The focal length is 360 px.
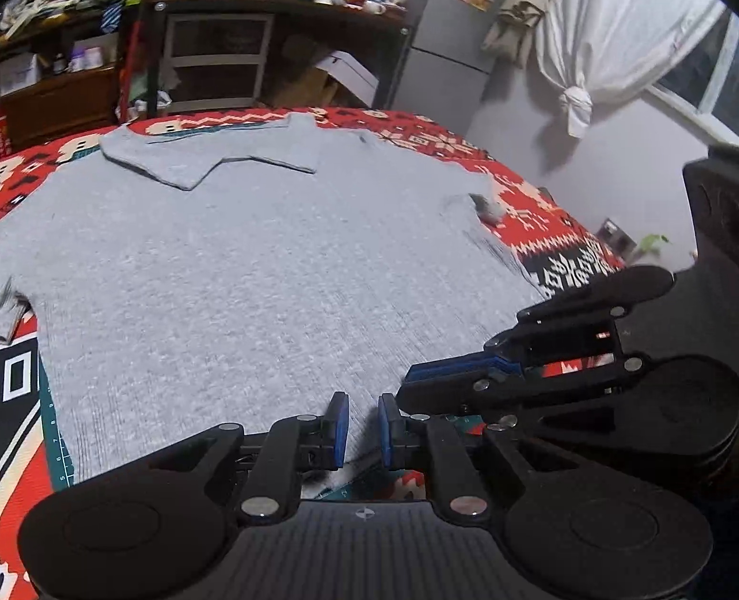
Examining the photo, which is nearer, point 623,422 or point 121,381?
point 623,422

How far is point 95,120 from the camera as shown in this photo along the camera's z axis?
0.897 meters

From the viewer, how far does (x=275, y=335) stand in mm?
190

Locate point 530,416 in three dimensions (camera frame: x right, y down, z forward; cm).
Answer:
(5.6, 4.0, 11.0)

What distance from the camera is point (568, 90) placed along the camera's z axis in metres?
1.082

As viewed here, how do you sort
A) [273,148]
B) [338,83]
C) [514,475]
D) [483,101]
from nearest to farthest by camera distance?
[514,475], [273,148], [338,83], [483,101]

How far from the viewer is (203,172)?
291mm

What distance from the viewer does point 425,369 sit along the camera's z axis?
17.6cm

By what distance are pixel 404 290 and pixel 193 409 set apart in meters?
0.157

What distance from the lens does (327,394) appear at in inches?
6.81

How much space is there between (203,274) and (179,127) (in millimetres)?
326

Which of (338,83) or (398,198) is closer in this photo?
(398,198)

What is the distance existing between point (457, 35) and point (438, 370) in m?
1.608

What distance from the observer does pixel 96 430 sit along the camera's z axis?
0.394 ft

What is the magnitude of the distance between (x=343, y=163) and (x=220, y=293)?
0.786 feet

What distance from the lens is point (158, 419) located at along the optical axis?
13.7cm

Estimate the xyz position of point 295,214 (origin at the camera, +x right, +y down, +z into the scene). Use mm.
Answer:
(-60, -70, 279)

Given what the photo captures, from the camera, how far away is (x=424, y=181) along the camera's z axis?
0.396 m

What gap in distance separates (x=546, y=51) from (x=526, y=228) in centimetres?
139.1

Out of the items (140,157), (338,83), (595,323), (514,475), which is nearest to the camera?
(514,475)

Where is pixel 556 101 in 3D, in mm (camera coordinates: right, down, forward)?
(839, -906, 1248)

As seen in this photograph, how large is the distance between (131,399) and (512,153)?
180.9 centimetres

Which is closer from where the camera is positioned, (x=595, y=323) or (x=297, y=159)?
(x=595, y=323)
